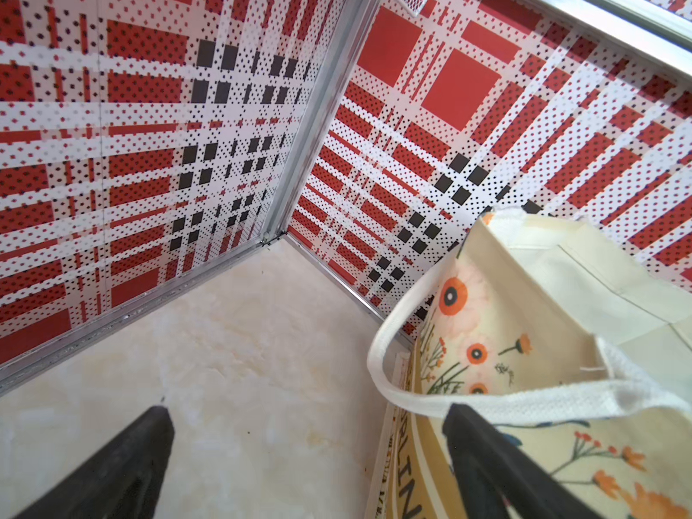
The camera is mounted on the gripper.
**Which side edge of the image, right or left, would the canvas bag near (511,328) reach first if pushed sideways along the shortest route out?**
right

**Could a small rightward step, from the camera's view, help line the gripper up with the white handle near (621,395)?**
yes

